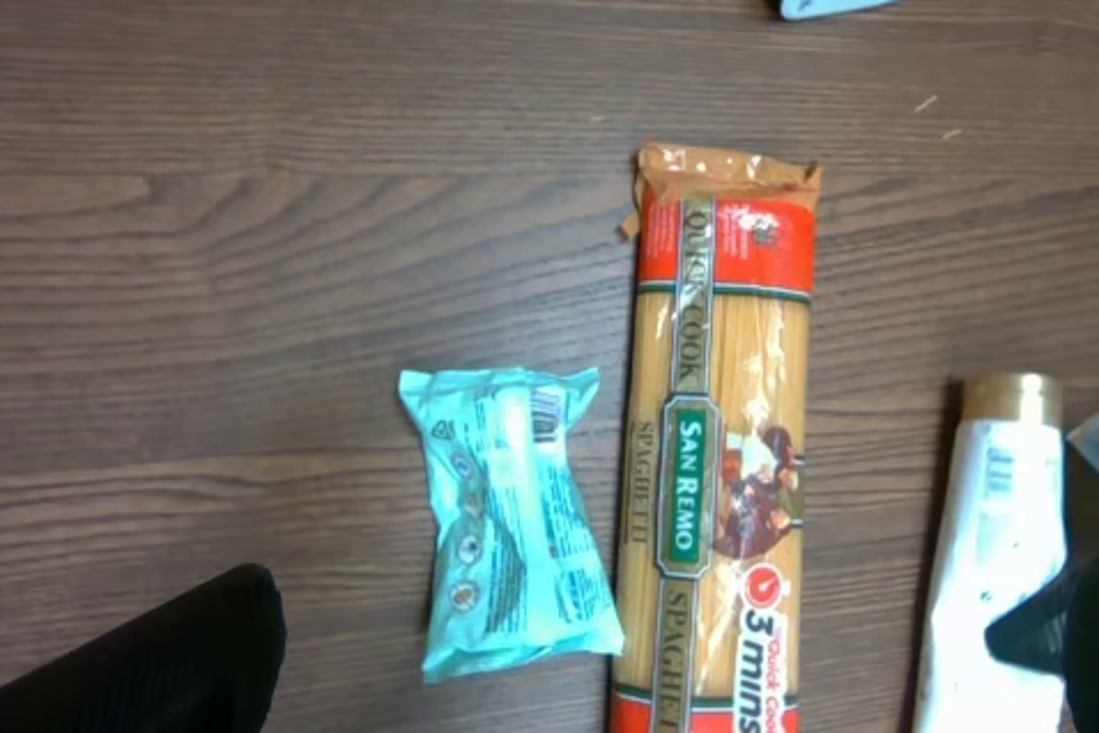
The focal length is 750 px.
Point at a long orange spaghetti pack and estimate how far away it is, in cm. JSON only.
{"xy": [706, 672], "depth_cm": 31.2}
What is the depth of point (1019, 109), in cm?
44.4
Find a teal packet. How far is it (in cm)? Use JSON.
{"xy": [523, 591], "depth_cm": 30.6}
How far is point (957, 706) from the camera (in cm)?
35.5
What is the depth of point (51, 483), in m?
0.296
